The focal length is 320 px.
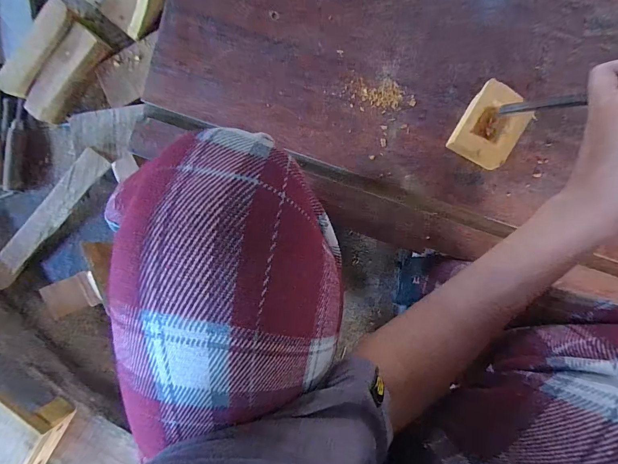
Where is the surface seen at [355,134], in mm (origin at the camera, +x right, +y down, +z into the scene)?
(61, -127, 418)

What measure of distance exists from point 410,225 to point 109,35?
2.299 feet

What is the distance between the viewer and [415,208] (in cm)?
41.8

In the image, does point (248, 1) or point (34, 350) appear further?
point (34, 350)

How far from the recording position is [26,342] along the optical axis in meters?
0.673

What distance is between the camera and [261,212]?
0.135 m

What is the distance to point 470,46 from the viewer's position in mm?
399

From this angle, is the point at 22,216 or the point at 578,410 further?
the point at 22,216

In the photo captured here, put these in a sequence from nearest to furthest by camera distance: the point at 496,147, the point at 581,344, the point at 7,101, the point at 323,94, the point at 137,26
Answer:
the point at 581,344, the point at 496,147, the point at 323,94, the point at 137,26, the point at 7,101

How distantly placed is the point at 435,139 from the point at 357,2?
7.89 inches

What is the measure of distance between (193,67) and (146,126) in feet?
0.340

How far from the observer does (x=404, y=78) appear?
0.409 m

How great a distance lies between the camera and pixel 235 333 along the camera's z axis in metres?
0.143

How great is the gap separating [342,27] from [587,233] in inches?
14.01

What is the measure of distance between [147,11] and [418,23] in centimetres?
49.7

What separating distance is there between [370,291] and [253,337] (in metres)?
0.490

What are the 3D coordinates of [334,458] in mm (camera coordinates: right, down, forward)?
(15, 138, 195)

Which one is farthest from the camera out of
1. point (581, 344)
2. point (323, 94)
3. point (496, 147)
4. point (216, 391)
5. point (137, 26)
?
point (137, 26)

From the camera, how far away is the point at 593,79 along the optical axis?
235 mm

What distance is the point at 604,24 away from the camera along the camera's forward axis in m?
0.388

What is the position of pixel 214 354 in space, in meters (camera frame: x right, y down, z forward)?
(-0.043, 0.056, 0.147)

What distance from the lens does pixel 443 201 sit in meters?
0.415

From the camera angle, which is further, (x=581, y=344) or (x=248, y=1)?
(x=248, y=1)
